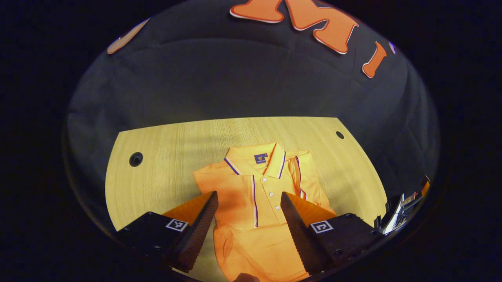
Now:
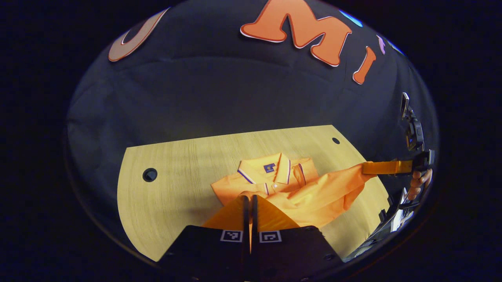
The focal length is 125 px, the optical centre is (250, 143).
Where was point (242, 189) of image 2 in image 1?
[225, 180]
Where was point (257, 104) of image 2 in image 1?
[252, 87]
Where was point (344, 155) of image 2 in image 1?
[347, 151]
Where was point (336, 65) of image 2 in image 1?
[344, 52]
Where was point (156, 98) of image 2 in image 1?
[147, 80]
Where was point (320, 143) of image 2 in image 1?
[322, 136]
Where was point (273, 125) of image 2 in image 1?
[271, 113]
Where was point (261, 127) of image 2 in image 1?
[257, 113]
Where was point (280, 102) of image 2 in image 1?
[279, 86]
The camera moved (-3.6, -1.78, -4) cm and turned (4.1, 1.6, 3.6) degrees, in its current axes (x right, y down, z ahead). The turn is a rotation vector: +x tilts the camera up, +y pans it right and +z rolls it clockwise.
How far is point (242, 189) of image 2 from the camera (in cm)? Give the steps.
Same point in image 1: (225, 180)
Lens distortion: too large to triangulate
Depth ≈ 31.2 cm
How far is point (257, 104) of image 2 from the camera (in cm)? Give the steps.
Same point in image 1: (252, 87)
Lens distortion: too large to triangulate
Depth ≈ 38.6 cm
